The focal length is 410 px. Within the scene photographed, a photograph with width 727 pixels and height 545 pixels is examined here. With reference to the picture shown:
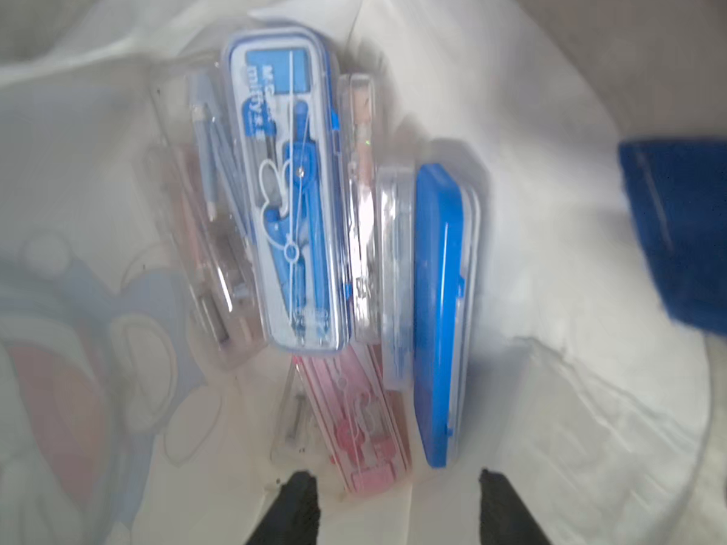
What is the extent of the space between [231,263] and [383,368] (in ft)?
0.362

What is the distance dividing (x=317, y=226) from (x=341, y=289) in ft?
0.113

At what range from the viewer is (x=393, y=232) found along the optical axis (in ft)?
0.662

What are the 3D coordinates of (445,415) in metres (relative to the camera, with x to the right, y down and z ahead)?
(0.043, 0.069, 0.209)

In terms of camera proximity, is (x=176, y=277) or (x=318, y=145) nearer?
(x=318, y=145)

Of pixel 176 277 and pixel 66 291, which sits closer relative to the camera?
pixel 66 291

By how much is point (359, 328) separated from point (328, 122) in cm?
10.5

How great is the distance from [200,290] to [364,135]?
0.138 metres

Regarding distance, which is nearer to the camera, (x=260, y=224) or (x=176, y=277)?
(x=260, y=224)

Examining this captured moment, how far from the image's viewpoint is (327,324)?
0.737 ft

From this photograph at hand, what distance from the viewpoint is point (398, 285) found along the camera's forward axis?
0.210 metres

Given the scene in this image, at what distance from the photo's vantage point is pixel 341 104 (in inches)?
7.62

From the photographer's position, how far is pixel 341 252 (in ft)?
0.704

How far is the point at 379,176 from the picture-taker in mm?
197

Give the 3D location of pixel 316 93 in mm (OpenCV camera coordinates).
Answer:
(-21, -76, 188)

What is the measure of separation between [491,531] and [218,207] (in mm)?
208

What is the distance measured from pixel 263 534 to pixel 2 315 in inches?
6.71

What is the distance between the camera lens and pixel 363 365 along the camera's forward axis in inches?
10.27

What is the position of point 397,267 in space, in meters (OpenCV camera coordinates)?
(0.018, -0.002, 0.208)

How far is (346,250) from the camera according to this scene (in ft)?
0.710

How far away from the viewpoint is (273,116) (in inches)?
7.68
